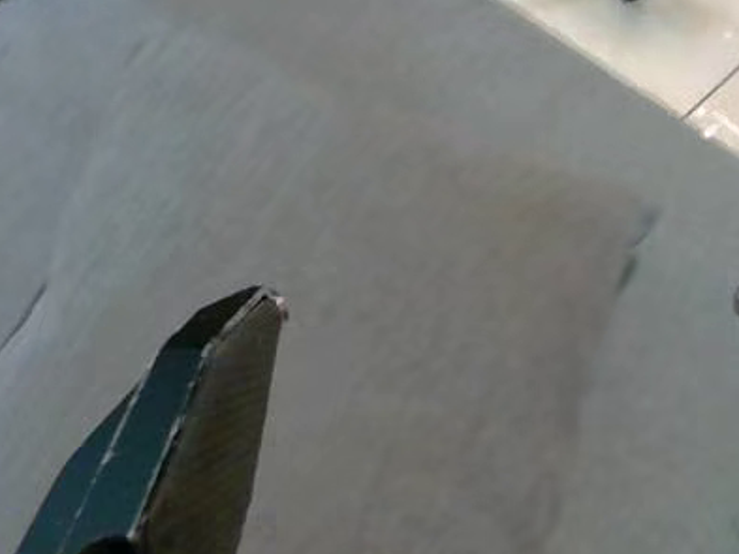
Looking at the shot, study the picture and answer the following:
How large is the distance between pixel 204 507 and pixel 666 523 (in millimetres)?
278

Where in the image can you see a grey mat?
(326, 218)

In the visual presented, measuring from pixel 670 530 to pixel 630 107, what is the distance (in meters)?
0.252

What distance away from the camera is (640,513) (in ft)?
1.016

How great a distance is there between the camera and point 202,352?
0.091 m

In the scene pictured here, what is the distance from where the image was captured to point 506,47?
467 millimetres

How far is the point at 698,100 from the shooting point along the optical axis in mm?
885

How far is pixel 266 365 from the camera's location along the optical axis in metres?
0.112

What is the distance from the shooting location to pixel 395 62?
1.475 feet

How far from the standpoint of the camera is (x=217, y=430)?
89 millimetres

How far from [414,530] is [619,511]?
3.86 inches

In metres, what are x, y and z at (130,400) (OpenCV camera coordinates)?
(-0.025, 0.013, 0.086)

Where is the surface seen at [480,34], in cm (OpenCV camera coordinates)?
(7.0, -15.3, 47.2)

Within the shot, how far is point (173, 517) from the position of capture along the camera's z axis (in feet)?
0.255

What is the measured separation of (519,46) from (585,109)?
64 millimetres
